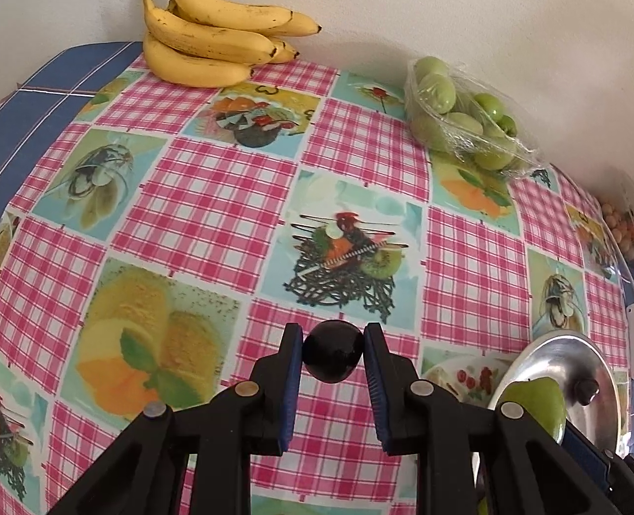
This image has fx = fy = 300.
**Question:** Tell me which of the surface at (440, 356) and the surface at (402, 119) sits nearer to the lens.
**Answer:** the surface at (440, 356)

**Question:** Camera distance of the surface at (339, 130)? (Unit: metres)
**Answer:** 0.29 m

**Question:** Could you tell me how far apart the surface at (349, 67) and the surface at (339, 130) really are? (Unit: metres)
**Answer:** 0.14 m

